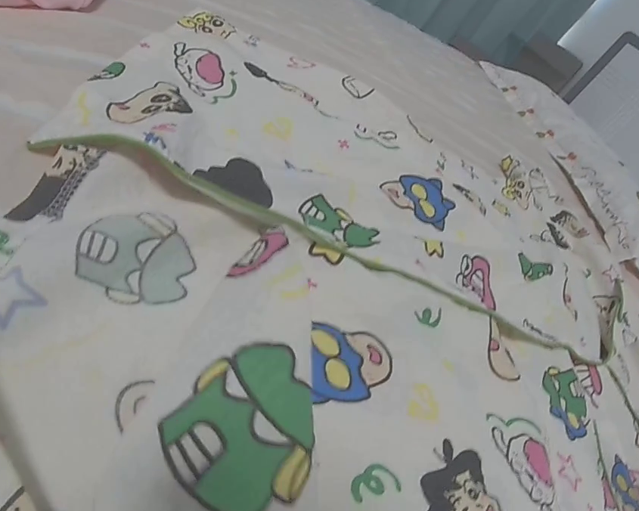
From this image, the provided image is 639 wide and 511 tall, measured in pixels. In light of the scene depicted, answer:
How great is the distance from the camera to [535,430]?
184 mm

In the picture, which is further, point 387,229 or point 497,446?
point 387,229

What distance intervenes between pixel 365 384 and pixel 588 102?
1489 mm

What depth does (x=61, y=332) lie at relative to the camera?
102mm

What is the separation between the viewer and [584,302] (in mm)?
323

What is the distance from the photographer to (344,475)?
12.1 cm

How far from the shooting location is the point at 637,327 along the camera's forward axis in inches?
13.92

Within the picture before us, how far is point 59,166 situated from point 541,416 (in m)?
0.281

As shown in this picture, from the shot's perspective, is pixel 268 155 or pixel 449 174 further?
pixel 449 174

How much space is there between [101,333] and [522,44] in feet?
6.227

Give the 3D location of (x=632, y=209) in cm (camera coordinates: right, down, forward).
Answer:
(53.7, -10.4, 58.8)

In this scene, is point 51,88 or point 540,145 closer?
point 51,88

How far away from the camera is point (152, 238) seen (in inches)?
5.69

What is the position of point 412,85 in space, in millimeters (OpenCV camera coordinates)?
(129, -240, 542)

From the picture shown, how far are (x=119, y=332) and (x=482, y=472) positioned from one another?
16.0cm

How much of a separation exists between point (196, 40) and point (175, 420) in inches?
11.10

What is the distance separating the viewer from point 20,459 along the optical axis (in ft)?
0.249

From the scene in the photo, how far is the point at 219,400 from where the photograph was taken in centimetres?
9.3

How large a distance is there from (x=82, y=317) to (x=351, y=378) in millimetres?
104

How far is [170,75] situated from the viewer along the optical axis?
0.239 m

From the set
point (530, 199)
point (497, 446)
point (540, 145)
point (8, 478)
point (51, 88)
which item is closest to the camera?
point (8, 478)

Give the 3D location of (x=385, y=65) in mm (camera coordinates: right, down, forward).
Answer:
(93, -273, 549)

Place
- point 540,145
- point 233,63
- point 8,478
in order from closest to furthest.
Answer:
1. point 8,478
2. point 233,63
3. point 540,145
